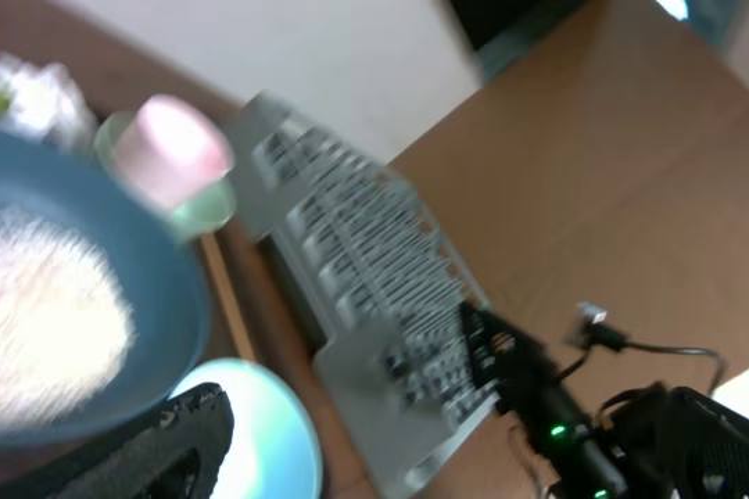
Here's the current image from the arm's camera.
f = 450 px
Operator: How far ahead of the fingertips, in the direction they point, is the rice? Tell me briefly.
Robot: About 15.8 cm along the axis.
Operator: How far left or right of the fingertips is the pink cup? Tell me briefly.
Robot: Looks like 20.3 cm left.
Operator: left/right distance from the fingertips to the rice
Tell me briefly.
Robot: 23.6 cm left or so.
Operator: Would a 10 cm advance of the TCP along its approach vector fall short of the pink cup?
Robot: Yes
